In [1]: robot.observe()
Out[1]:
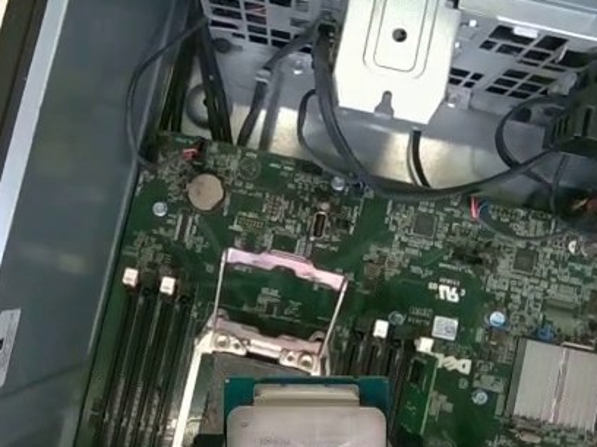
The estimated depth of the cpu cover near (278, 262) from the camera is 0.321 metres.
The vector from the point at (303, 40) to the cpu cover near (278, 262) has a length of 0.121 metres.
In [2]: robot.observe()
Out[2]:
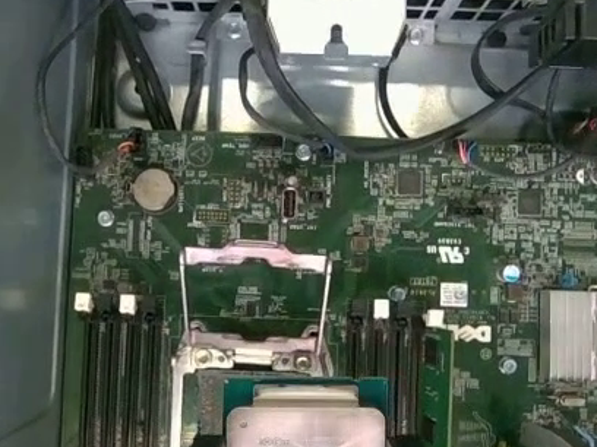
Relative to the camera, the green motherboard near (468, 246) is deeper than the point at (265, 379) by 0.116 metres.
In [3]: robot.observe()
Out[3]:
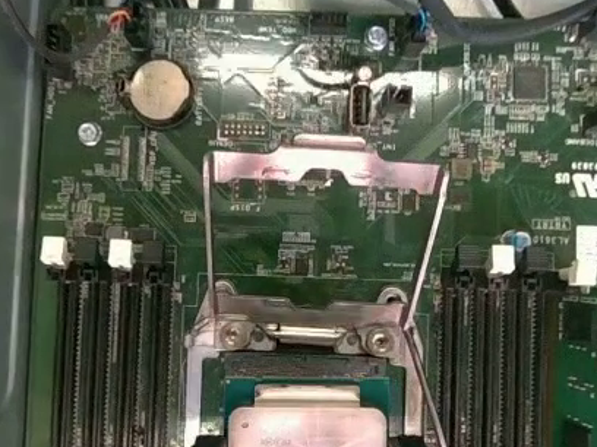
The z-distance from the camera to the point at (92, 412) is 0.182 metres.
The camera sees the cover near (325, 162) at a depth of 0.144 metres.
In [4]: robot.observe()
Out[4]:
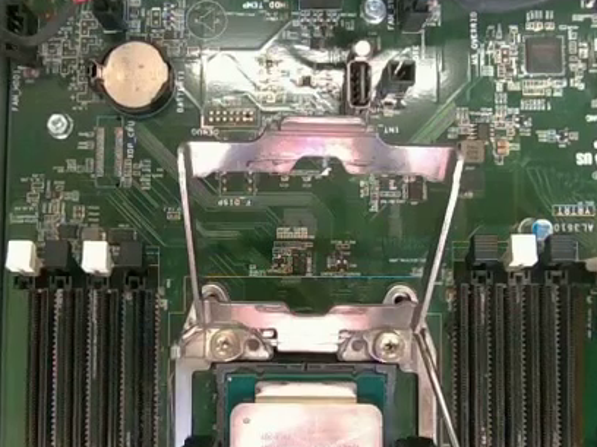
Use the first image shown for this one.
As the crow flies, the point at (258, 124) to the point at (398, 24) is 0.118 metres.
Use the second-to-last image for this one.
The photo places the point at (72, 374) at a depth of 0.182 metres.
